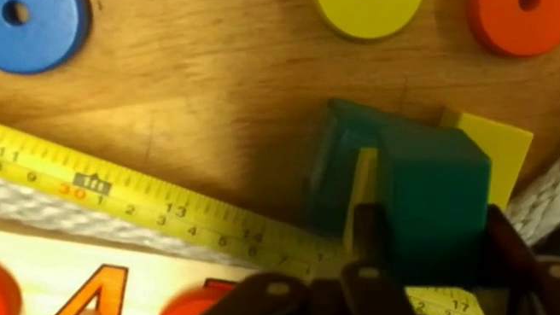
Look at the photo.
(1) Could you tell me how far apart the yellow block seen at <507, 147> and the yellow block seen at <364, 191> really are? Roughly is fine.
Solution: approximately 0.06 m
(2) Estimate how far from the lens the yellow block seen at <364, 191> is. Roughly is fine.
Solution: approximately 0.18 m
